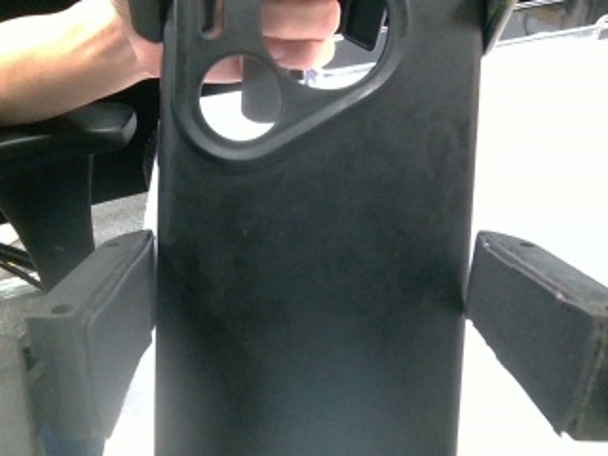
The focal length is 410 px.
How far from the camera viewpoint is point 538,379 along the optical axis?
74mm

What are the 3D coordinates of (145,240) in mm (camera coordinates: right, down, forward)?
(-32, 3, 82)

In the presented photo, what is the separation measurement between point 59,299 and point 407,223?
0.209 ft

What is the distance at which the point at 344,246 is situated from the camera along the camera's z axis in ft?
0.270

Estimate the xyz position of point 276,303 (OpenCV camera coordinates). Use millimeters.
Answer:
(-5, 15, 80)

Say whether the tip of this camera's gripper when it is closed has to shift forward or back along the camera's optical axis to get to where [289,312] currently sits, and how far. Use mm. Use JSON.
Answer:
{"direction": "back", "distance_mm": 32}

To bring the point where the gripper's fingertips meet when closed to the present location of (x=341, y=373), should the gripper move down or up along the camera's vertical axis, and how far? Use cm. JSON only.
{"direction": "down", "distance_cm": 2.2}

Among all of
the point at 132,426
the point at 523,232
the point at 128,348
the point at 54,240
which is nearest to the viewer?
the point at 128,348

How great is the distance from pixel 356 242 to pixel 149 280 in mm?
41

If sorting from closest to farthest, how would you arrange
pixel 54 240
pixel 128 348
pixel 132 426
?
pixel 128 348 < pixel 132 426 < pixel 54 240

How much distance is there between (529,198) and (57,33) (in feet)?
1.139

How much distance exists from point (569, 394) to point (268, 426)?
0.052 metres

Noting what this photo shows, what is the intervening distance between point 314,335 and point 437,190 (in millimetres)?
38

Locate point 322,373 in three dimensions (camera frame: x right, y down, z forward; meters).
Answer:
(0.003, 0.029, 0.082)

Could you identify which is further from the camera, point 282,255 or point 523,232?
point 523,232

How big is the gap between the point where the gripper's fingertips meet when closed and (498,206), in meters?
0.188

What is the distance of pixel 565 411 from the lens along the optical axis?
69 millimetres

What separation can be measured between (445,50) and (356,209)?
0.121ft

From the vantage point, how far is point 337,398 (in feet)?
0.269

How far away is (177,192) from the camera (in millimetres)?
79

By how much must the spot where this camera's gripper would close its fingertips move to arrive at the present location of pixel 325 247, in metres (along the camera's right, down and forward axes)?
(0.003, -0.002, -0.031)

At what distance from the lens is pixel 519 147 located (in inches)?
12.41

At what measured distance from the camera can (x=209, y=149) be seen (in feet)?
0.256

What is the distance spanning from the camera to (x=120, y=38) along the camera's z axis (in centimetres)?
28.7

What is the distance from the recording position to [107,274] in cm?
6.7

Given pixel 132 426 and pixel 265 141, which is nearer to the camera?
pixel 265 141

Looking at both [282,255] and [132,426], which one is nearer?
[282,255]
